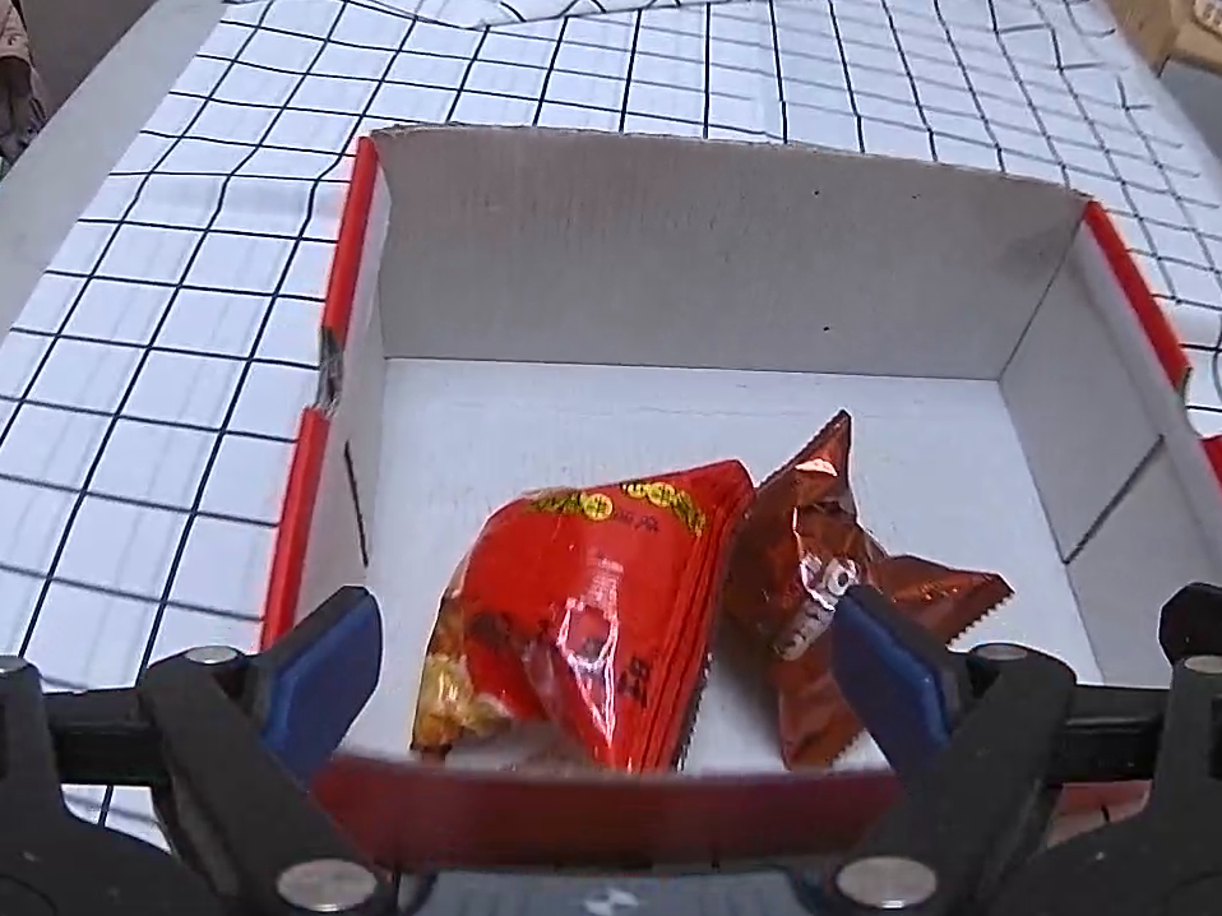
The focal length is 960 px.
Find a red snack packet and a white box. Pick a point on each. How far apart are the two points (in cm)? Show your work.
Red snack packet: at (579, 610), depth ≈ 24.1 cm
White box: at (544, 305), depth ≈ 36.6 cm
Offset in the image plane ≈ 8.9 cm
Depth offset = 36.6 − 24.1 = 12.5 cm
Total distance = √(offset in the image plane² + depth offset²) = √(8.9² + 12.5²) = 15.3 cm
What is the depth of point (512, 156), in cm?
31.8
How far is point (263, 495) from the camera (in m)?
0.330
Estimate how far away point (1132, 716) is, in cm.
8.3
